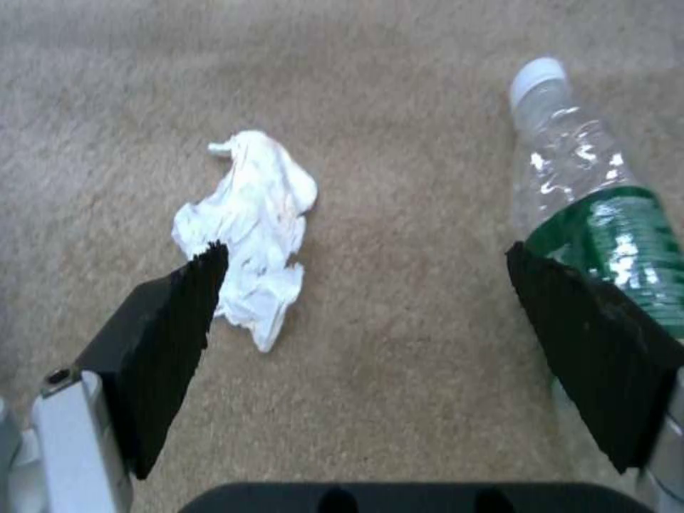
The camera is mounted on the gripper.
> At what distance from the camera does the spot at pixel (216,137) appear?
Approx. 267 millimeters.
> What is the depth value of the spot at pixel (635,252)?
Approx. 136 millimeters.
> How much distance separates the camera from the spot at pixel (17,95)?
Approx. 309 millimeters.
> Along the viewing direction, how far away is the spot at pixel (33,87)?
Approx. 311 millimeters.
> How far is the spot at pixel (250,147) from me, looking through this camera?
Approx. 237 millimeters.
